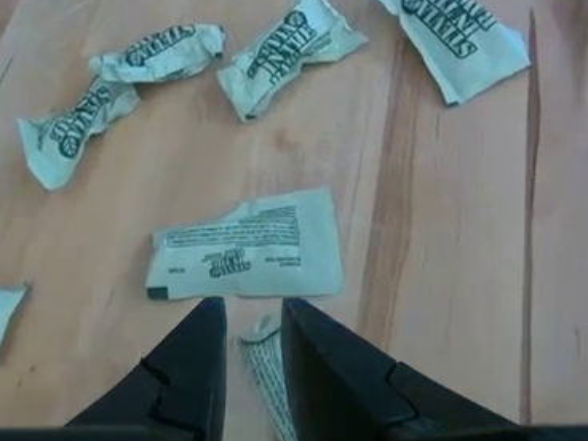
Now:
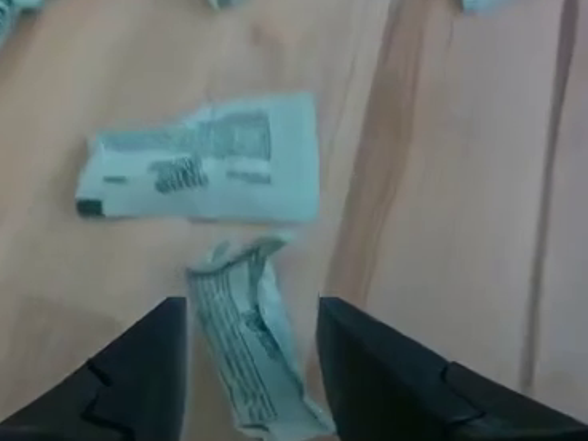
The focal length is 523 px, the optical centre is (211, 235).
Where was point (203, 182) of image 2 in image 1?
[247, 268]
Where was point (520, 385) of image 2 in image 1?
[521, 420]
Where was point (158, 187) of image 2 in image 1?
[212, 274]
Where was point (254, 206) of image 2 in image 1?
[289, 284]
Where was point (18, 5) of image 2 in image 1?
[88, 134]
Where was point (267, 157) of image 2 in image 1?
[297, 243]
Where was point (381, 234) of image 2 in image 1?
[394, 299]
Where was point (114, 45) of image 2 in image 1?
[166, 158]
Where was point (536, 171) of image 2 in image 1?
[519, 238]
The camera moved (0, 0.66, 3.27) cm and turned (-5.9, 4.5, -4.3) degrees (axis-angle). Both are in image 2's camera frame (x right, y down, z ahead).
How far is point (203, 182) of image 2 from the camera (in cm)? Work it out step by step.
In image 1: (247, 268)
Lens distortion: small
Without the rotation = (247, 268) rotated by (5.9, -4.5, 4.3) degrees = (205, 215)
Shift in y = 215 - 182 = 33 px
Pixels from centre = 215 - 235 = -20 px
Depth = (focal length × move down - pixels from centre × move ahead) / shift = (523 × 0.66 - (-20) × 3.27) / 33 = (345.18 - (-65.4)) / 33 = 410.58 / 33 = 12.4 cm
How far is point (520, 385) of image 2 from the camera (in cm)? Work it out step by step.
In image 1: (521, 420)
Lens distortion: small
Without the rotation = (521, 420) rotated by (5.9, -4.5, 4.3) degrees = (448, 375)
Shift in x = 448 - 520 = -72 px
Pixels from centre = 448 - 211 = 237 px
Depth = (focal length × move right - pixels from centre × move ahead) / shift = (523 × 0 - 237 × 3.27) / (-72) = (0 - 774.99) / (-72) = -774.99 / (-72) = 10.8 cm
